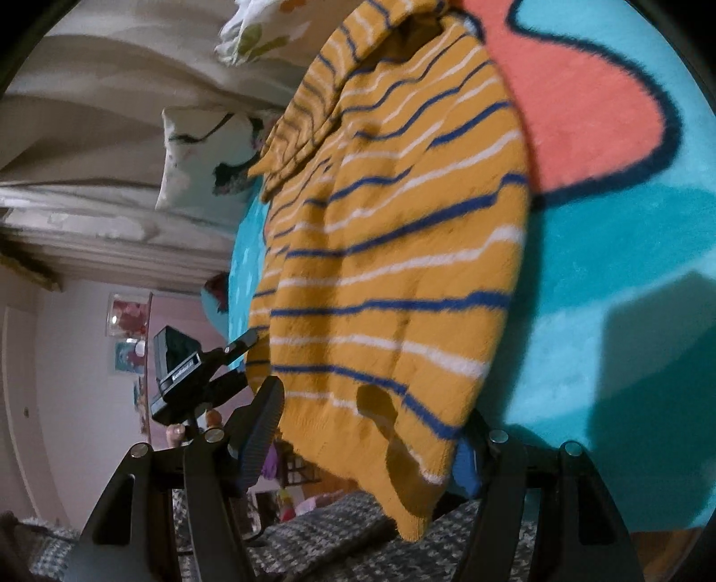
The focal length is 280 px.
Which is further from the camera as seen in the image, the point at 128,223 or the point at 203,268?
the point at 203,268

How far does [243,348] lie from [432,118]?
0.26m

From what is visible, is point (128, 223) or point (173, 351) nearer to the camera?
point (173, 351)

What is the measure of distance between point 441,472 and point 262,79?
60.3 centimetres

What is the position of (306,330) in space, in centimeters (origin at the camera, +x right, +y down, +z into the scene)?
(-3.1, 1.6, 17.3)

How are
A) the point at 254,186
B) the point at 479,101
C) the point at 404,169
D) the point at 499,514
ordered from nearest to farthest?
the point at 499,514, the point at 479,101, the point at 404,169, the point at 254,186

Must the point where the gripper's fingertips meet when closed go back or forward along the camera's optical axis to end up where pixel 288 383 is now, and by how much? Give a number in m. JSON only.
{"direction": "forward", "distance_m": 0.051}

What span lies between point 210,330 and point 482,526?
200.4 cm

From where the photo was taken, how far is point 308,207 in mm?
179

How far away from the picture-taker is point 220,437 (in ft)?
0.23

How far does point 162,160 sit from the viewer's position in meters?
0.51

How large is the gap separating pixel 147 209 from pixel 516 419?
1004 mm

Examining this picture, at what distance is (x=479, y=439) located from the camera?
7.5 centimetres

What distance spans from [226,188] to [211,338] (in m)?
1.46

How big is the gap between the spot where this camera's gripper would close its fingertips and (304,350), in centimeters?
5.6

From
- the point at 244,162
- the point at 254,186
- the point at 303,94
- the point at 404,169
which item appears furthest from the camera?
the point at 254,186

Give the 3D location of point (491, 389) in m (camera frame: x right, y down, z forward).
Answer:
(0.058, 0.035, 0.102)

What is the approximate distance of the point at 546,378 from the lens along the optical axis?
8.2cm

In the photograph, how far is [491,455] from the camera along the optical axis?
6.8cm

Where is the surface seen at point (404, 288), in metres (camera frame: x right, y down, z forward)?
(0.023, -0.008, 0.123)

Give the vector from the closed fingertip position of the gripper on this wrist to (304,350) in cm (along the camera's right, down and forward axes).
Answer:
(-3.4, -0.8, 4.4)

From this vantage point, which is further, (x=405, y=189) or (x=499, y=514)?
(x=405, y=189)

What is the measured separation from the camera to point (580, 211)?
0.07 metres

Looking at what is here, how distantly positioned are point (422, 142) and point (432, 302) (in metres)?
0.09

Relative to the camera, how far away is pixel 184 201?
0.56m

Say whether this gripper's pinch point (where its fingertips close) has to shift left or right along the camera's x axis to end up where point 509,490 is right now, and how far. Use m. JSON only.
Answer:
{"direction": "right", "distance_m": 0.038}

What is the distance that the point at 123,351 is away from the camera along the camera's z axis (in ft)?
5.37
